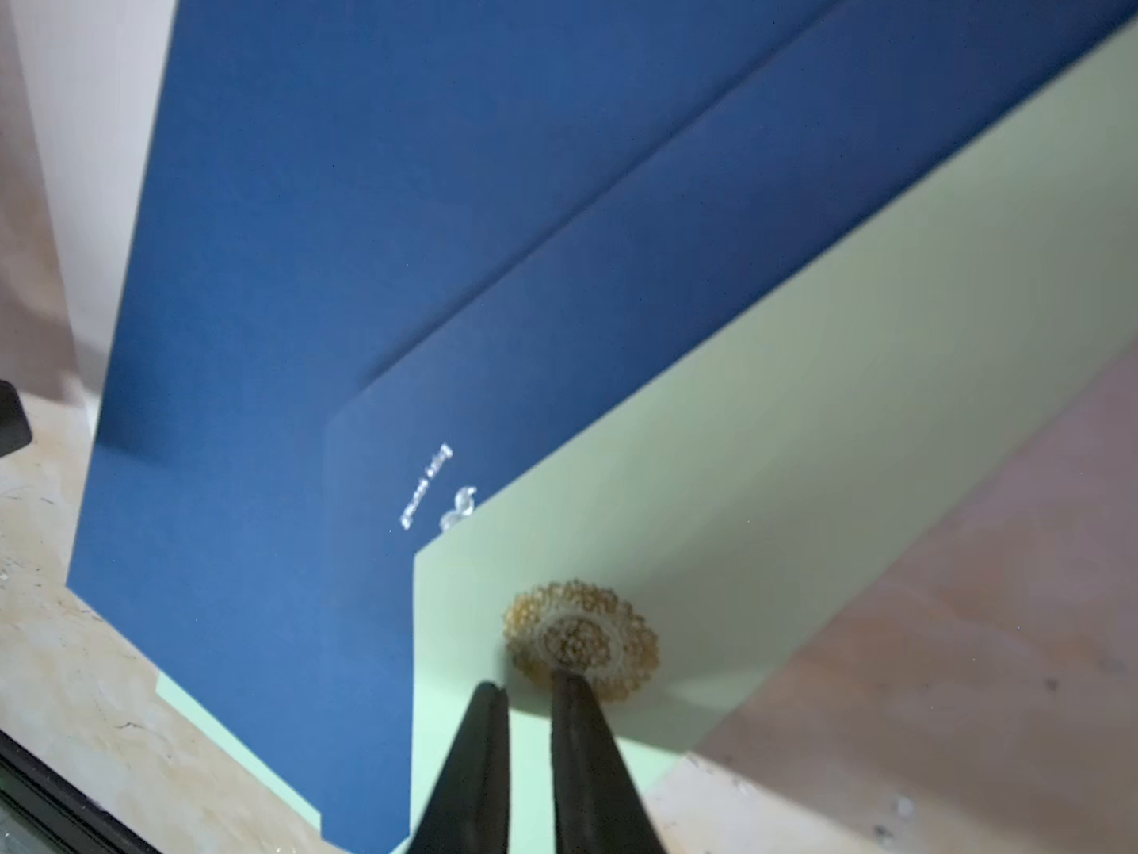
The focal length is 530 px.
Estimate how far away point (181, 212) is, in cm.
9.4
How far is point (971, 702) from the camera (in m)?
0.076
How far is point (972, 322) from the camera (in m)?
0.062
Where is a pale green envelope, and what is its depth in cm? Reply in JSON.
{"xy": [740, 497], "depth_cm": 7.7}
